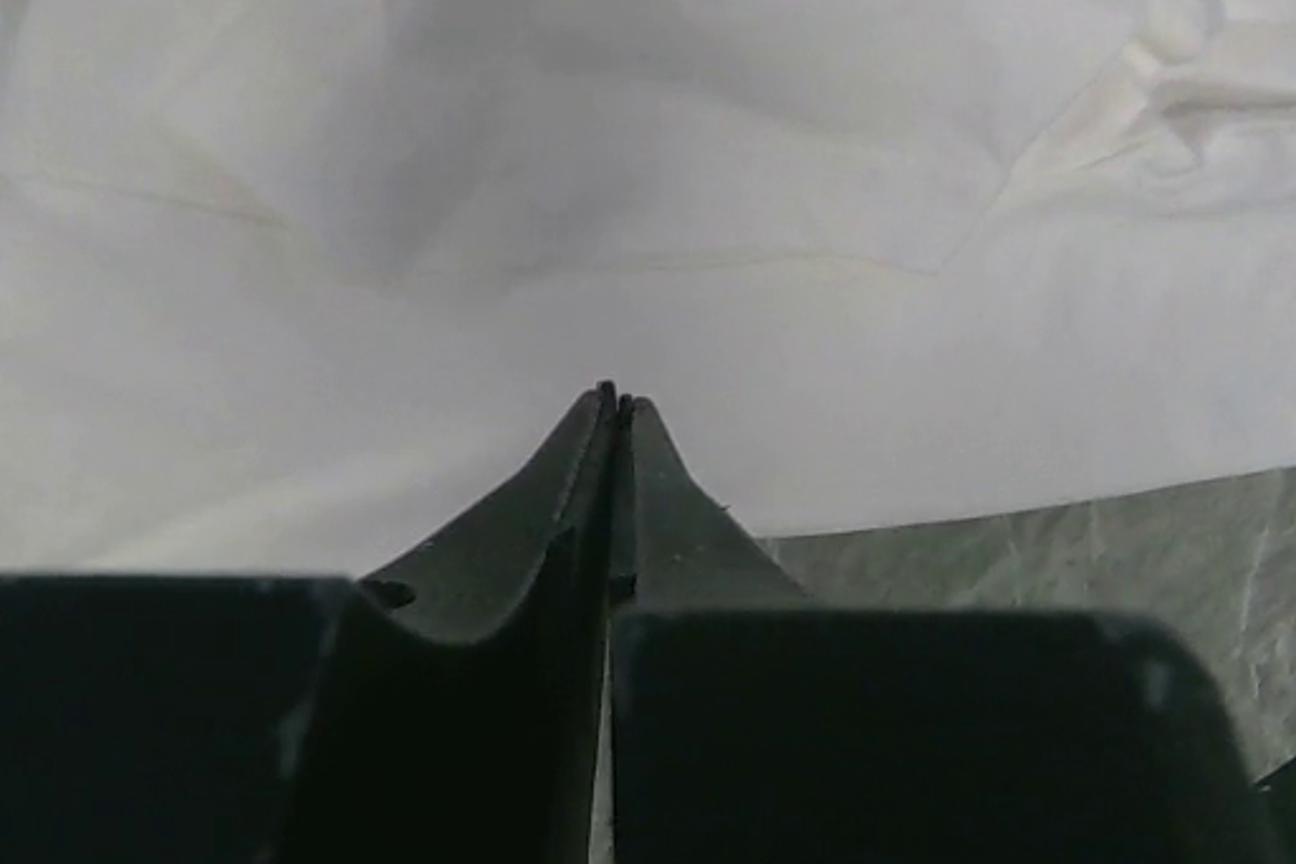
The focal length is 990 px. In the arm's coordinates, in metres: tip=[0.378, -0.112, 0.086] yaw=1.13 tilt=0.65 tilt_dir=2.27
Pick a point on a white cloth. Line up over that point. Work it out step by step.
White cloth: pixel (342, 89)
Spot straight below the gripper: (529, 279)
Error right in the image ~ -0.036 m
Error up in the image ~ 0.043 m
Image right, in the arm's axes = (cos(yaw), sin(yaw)) = (cos(1.13), sin(1.13)) = (0.427, 0.904)
Image up, in the arm's axes = (-sin(yaw), cos(yaw)) = (-0.904, 0.427)
Move = error right * image right + error up * image up = -0.036 * (0.427, 0.904) + 0.043 * (-0.904, 0.427) = (-0.054, -0.014) m
Target = tip + move = (0.378, -0.112) + (-0.054, -0.014) = (0.324, -0.126) m
Distance to move = sqrt((-0.054)**2 + (-0.014)**2) = 0.056 m
Lined up before the move (within 0.02 m)? 0.056 >= 0.02, so no
